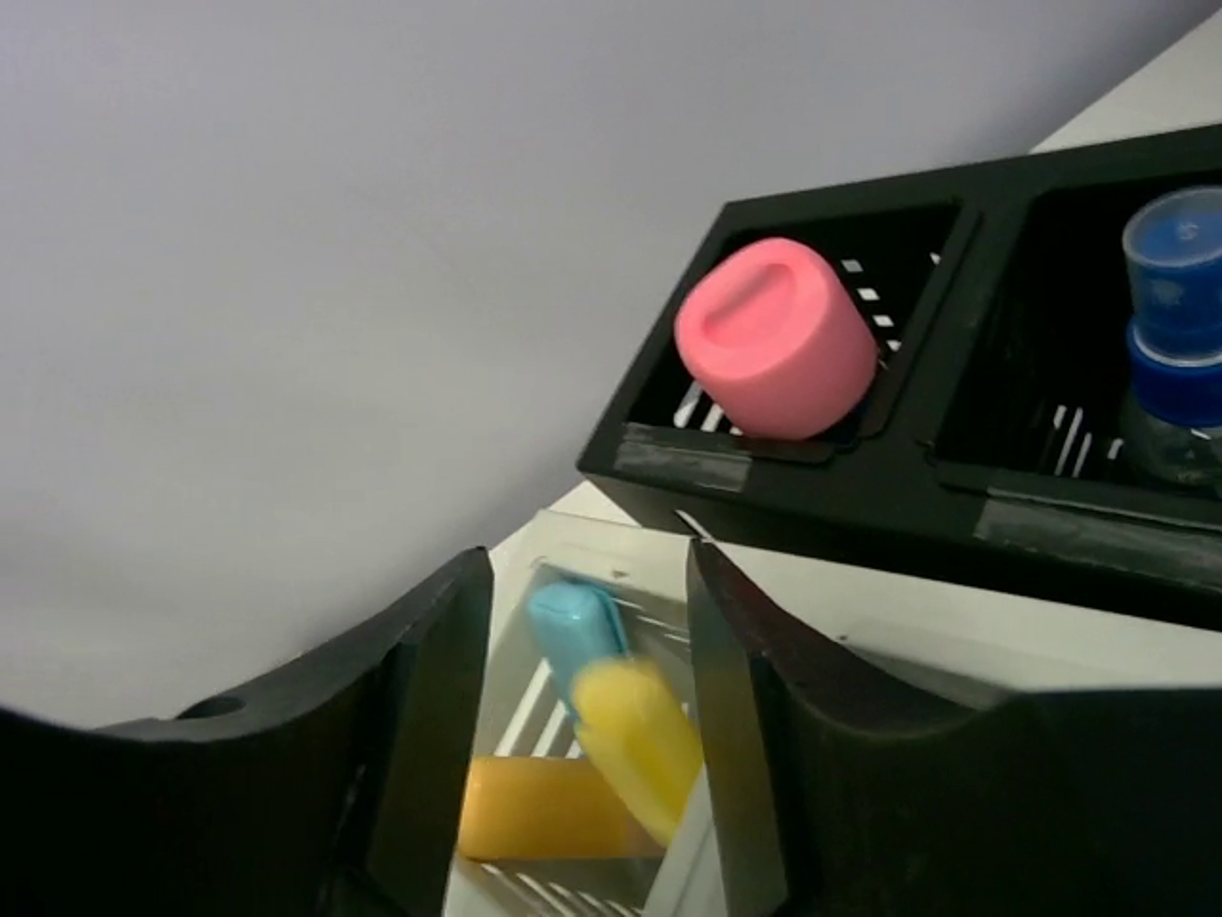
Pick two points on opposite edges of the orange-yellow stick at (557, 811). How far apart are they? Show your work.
Physical span ~ 2.2 cm
Endpoints: (557, 759), (557, 858)
Apparent span = 858 - 759 = 99 px
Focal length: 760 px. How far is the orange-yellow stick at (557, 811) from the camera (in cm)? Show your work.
Depth = focal length * physical span / apparent span = 760 * 2.2 / 99 = 16.9 cm
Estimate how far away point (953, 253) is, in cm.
17.3
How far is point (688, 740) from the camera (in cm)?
16.1
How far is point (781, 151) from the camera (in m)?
0.349
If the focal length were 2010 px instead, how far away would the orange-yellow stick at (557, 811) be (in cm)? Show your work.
Depth = focal length * physical span / apparent span = 2010 * 2.2 / 99 = 44.7 cm
